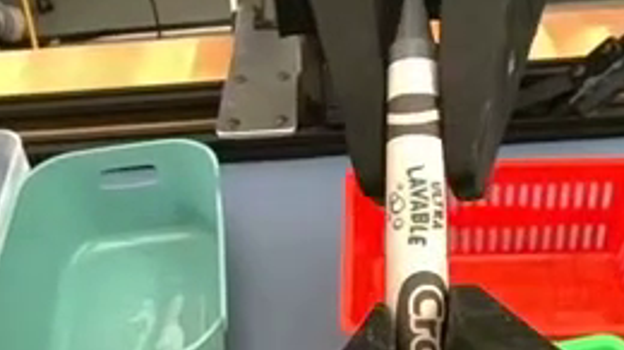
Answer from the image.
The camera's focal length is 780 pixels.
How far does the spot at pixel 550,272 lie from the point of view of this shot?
398 mm
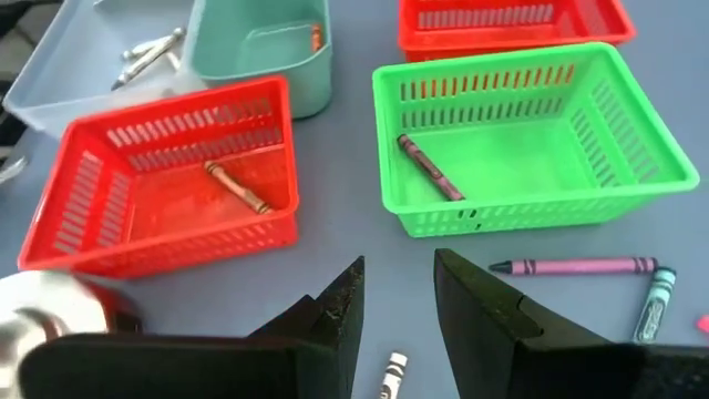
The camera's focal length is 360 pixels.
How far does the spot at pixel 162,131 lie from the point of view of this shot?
256 mm
